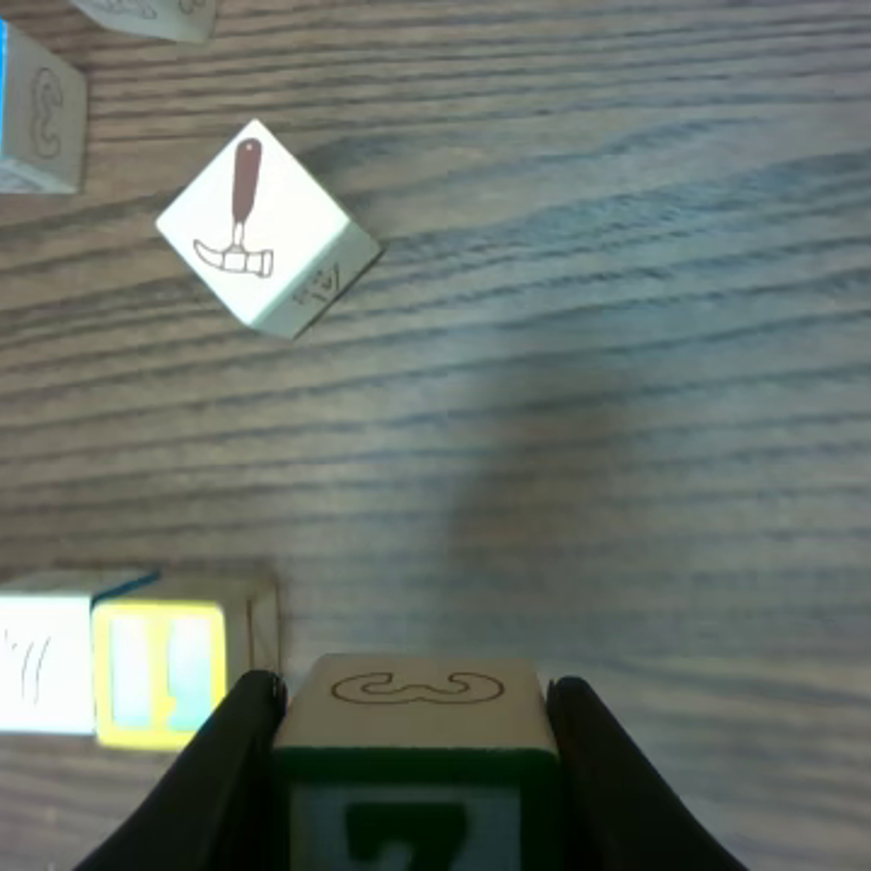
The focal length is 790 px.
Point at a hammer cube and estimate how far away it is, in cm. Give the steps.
Position in the image: (257, 228)
Edges: (204, 173), (329, 304)
Span in pixels = sqrt((329 - 204)^2 + (304 - 173)^2) = 181 px
True span ≈ 3.7 cm
Depth = focal length * true span / span in pixels = 790 * 3.7 / 181 = 16.1 cm
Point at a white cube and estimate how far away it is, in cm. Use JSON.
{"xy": [25, 615], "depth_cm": 16.6}
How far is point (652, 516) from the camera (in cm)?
17.5
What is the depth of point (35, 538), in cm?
19.9
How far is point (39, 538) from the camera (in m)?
0.199
